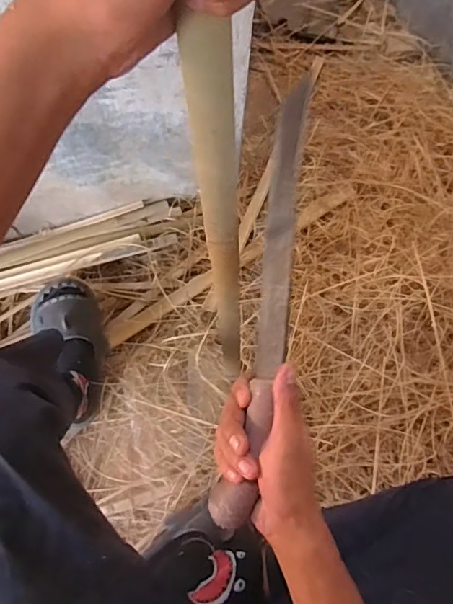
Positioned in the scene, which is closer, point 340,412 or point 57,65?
point 57,65

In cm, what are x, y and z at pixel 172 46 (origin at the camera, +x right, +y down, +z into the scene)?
(-8.7, -41.2, 76.9)

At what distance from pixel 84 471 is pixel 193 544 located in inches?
11.69

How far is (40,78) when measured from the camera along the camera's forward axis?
0.214m

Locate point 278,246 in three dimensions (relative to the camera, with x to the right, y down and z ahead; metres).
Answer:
(0.047, -0.050, 0.436)

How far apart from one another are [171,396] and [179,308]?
18.6 cm

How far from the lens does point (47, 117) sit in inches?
8.91

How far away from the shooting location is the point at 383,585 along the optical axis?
1.958 ft

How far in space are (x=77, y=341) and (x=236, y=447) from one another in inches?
22.83

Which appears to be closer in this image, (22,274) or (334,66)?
(22,274)

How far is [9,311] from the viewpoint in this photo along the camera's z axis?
102.1 centimetres

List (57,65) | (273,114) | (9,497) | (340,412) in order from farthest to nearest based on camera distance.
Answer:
1. (273,114)
2. (340,412)
3. (9,497)
4. (57,65)

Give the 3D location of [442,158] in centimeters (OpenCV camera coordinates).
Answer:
(51.4, -34.2, 113.5)

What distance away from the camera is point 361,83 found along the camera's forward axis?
4.245 feet

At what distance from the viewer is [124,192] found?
1046 mm

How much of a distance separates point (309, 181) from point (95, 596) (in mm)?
908

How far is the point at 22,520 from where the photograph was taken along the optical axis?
0.436 m

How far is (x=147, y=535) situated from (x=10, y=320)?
0.522 metres

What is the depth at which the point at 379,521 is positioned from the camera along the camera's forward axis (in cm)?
68.1

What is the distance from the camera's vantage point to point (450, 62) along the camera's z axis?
4.175ft

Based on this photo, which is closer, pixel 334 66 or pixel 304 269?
pixel 304 269

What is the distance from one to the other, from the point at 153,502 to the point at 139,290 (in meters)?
0.424

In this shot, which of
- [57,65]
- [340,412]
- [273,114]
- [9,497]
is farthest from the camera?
[273,114]
